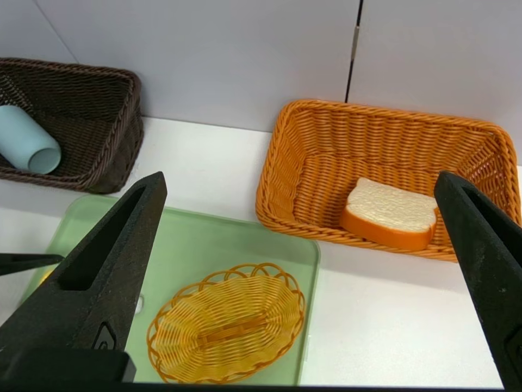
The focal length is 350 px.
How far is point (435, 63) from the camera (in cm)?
39.8
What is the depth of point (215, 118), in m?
0.58
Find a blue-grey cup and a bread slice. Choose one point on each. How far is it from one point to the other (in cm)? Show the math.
Blue-grey cup: pixel (20, 139), depth ≈ 51.2 cm
Bread slice: pixel (387, 221), depth ≈ 38.0 cm
Difference in the image plane ≈ 50.3 cm
Depth difference = 51.2 − 38.0 = 13.2 cm
Distance = √(difference in the image plane² + depth difference²) = √(50.3² + 13.2²) = 52.0 cm
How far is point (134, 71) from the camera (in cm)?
51.8
